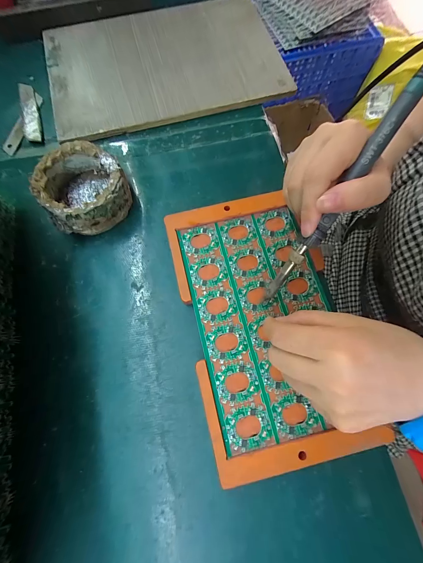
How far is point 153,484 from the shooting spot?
0.198 m

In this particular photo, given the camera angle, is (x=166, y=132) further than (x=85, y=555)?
Yes

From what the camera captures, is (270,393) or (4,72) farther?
(4,72)

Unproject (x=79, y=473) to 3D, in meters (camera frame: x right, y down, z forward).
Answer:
(-0.109, 0.158, 0.204)

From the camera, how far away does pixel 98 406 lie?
0.710ft

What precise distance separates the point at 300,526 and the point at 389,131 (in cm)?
29.3

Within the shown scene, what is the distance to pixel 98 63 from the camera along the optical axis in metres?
0.315

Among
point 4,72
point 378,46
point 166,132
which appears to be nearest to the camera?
point 166,132

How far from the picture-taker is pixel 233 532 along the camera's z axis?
0.622ft

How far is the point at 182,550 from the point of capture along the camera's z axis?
18.4 centimetres

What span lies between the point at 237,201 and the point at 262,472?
23.9 centimetres

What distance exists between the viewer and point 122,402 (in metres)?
0.217

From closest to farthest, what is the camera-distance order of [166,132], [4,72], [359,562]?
[359,562] < [166,132] < [4,72]

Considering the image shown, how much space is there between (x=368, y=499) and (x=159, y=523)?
0.536ft

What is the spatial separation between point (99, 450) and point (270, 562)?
155mm

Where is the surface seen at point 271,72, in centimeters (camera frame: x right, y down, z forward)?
(7.8, -27.5, 32.4)

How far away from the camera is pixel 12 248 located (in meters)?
0.247

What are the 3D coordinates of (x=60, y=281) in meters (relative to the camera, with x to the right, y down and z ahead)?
(-0.151, 0.000, 0.247)

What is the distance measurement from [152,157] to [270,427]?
0.304m

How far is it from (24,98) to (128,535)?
18.42 inches

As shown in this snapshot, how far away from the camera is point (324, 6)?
78.1 cm

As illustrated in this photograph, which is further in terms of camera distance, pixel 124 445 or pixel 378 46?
pixel 378 46

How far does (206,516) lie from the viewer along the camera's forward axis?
0.192m
